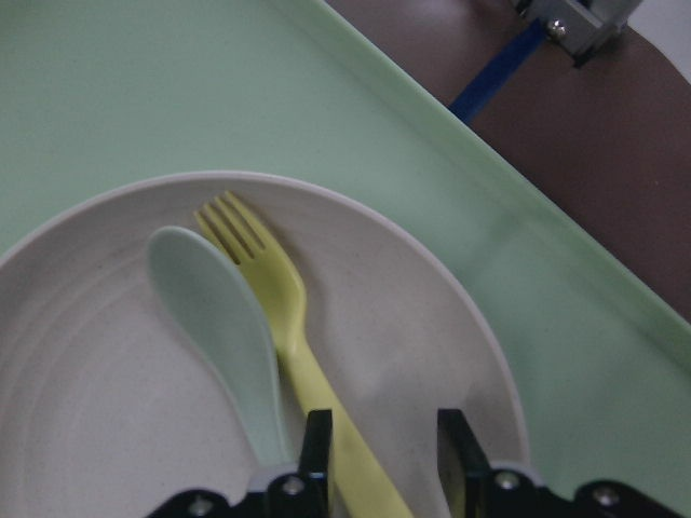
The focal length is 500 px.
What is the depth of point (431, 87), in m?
0.209
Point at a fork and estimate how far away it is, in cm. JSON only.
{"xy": [227, 221], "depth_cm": 18.2}
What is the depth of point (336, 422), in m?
0.175
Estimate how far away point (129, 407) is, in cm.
18.7
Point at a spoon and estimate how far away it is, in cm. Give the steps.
Pixel: (207, 296)
Opposite edges: (165, 226), (285, 426)
Size in the image = √((285 - 165)² + (426 - 226)²) = 233 px
True size ≈ 8.4 cm
Distance from the camera = focal length × true size / size in the image = 500 × 8.4 / 233 = 18.0 cm
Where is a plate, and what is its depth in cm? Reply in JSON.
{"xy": [119, 420], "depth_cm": 18.7}
